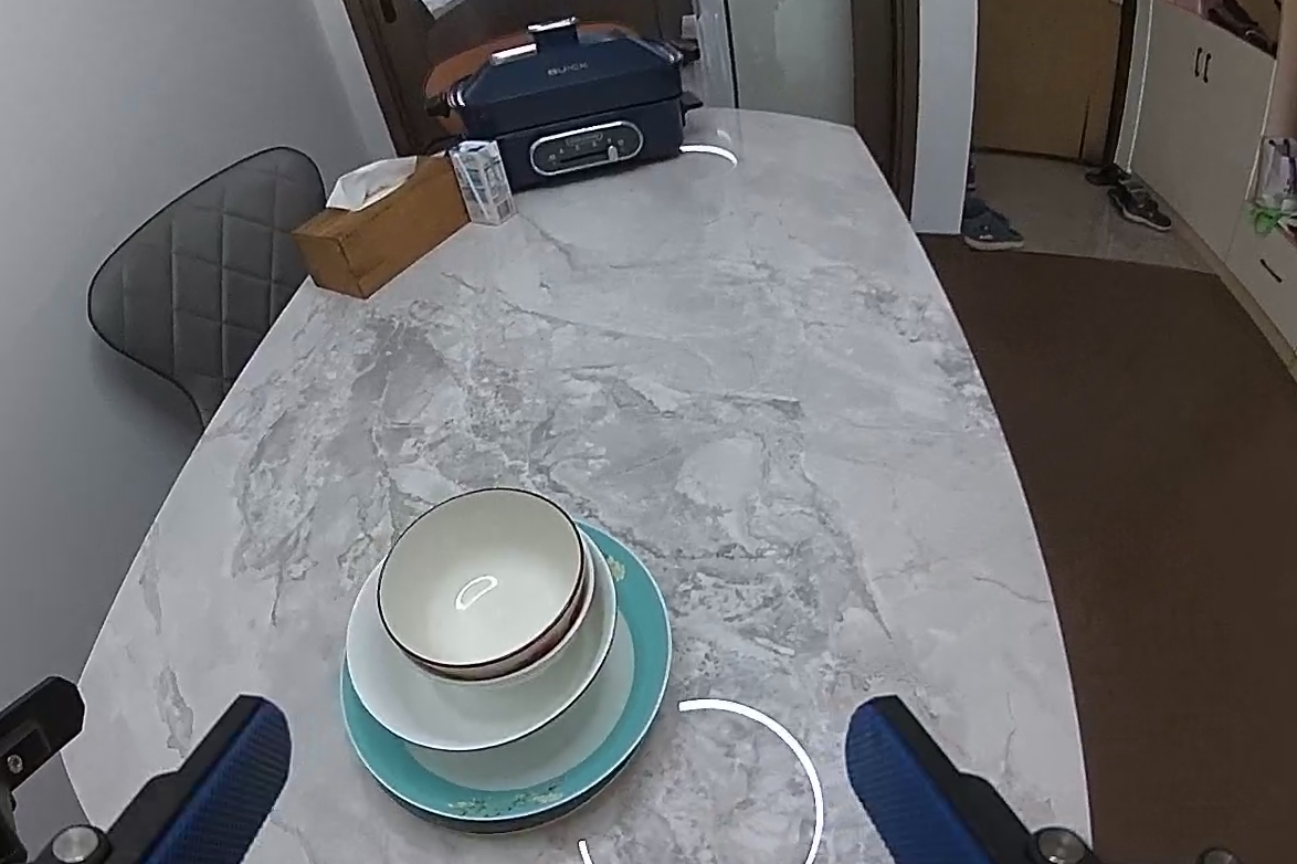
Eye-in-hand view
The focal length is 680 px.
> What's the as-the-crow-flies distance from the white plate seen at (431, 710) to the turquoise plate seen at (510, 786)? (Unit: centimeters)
6.9 centimeters
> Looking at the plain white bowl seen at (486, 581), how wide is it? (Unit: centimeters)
11.6 centimeters
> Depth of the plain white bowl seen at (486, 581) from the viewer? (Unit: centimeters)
36.3 centimeters
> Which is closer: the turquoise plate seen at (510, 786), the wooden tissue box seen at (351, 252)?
The turquoise plate
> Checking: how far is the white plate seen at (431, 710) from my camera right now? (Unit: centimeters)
34.5 centimeters
